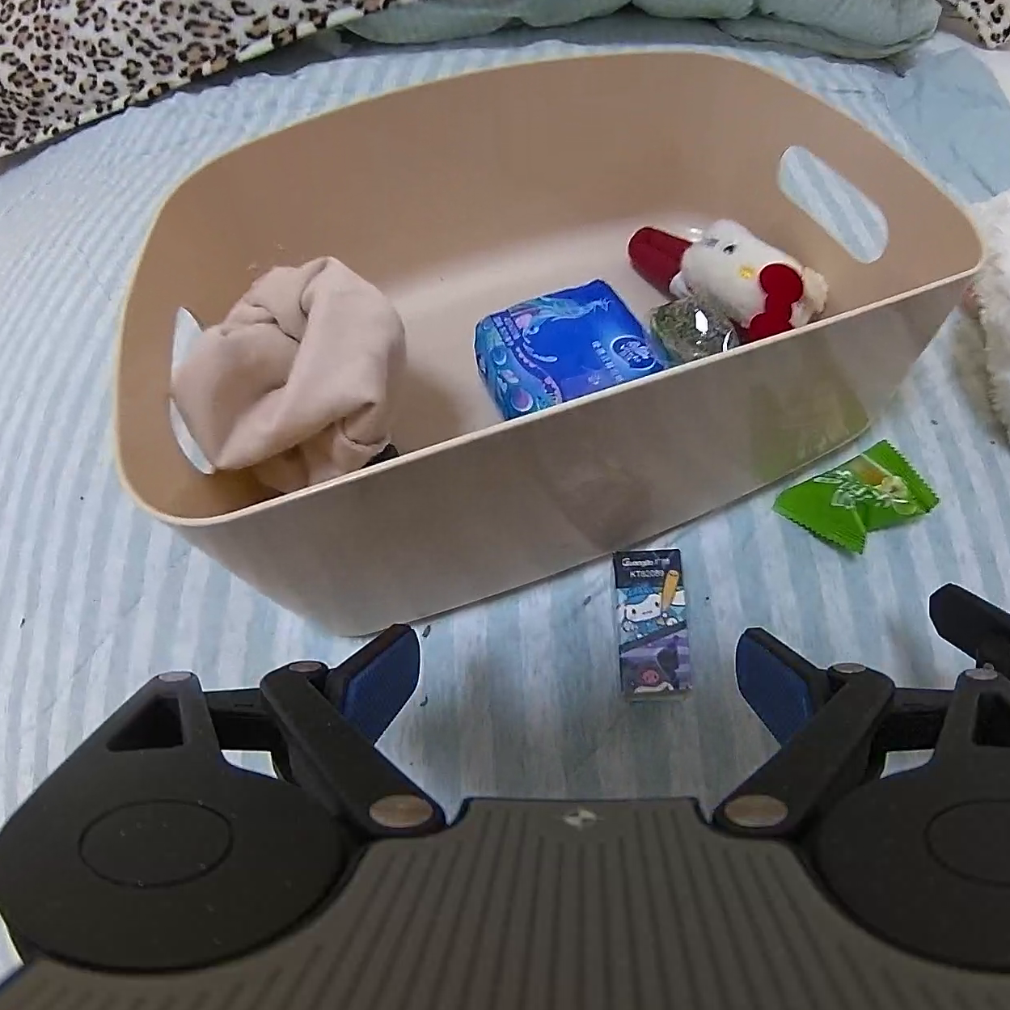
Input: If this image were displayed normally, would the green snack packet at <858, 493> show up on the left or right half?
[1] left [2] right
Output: 2
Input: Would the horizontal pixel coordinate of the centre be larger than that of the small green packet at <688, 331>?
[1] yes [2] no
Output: 2
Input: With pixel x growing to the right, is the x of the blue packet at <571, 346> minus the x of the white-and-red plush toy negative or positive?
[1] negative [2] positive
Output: 1
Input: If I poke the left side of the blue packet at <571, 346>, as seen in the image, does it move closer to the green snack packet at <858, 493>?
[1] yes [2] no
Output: 1
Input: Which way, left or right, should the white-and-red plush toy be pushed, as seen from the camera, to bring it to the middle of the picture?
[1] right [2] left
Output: 2
